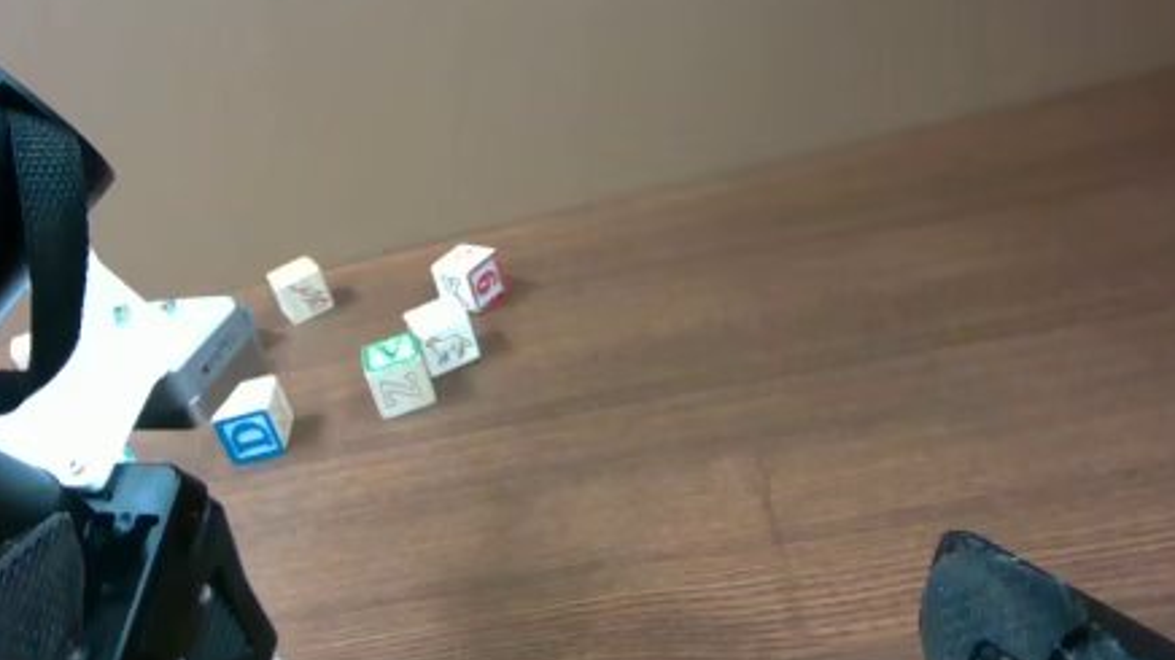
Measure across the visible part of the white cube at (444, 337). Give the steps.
Actual size ≈ 3.9 cm
Opposite edges: (429, 301), (457, 366)
Size in the image = √((457 - 429)² + (366 - 301)²) = 71 px
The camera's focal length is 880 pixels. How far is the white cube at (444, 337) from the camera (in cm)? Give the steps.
Depth = focal length × actual size / size in the image = 880 × 3.9 / 71 = 48.3 cm
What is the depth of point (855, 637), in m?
0.278
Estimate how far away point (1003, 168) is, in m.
0.525
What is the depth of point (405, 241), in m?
0.648
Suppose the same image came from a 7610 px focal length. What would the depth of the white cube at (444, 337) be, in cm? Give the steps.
Depth = focal length × actual size / size in the image = 7610 × 3.9 / 71 = 418.0 cm
